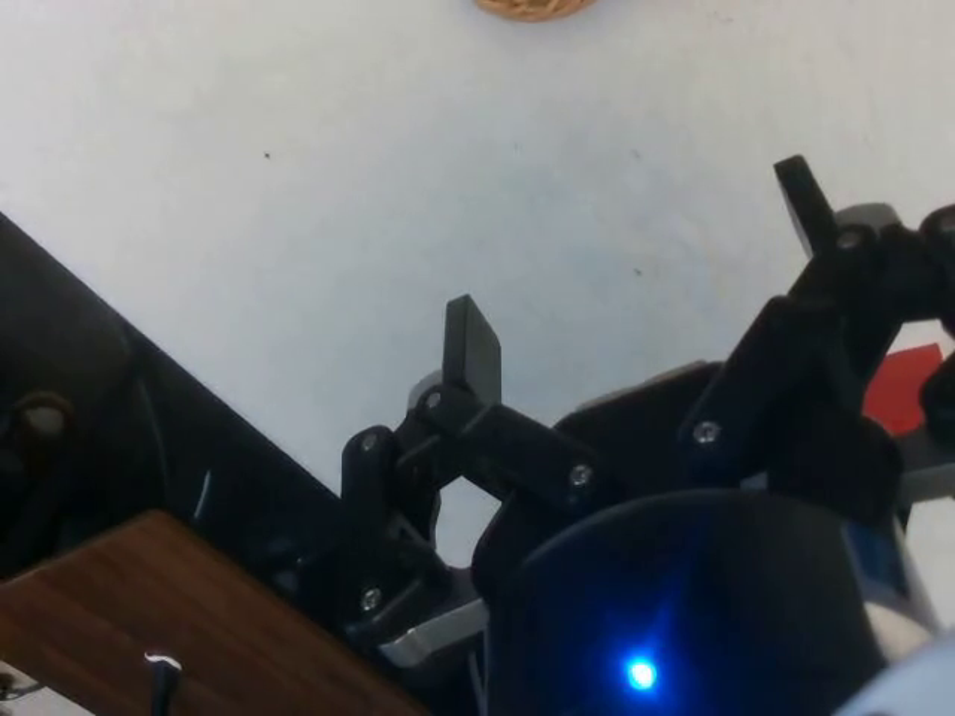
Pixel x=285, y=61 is 0 inches above the table.
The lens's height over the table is 16 inches.
